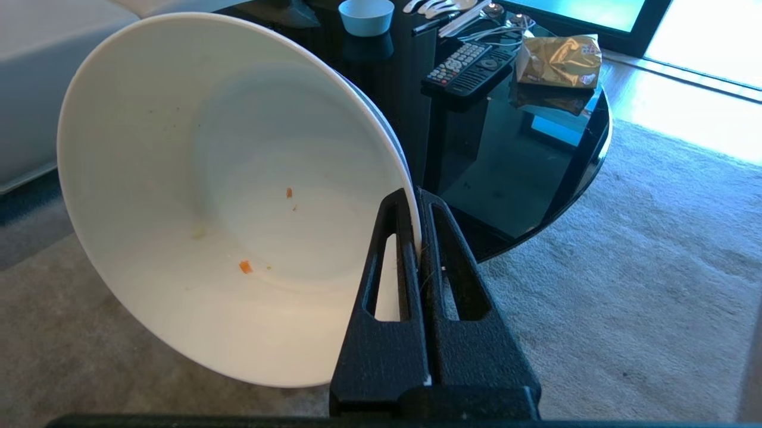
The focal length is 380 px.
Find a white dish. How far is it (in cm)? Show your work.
Position in the image: (366, 19)
Edges: (340, 18), (392, 18)
Apparent size = 392 - 340 = 52 px
Real size ≈ 11.1 cm
Depth = focal length * real size / apparent size = 380 * 11.1 / 52 = 81.1 cm
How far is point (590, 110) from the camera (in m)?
0.638
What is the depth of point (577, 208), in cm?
110.9
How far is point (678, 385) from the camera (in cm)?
78.9
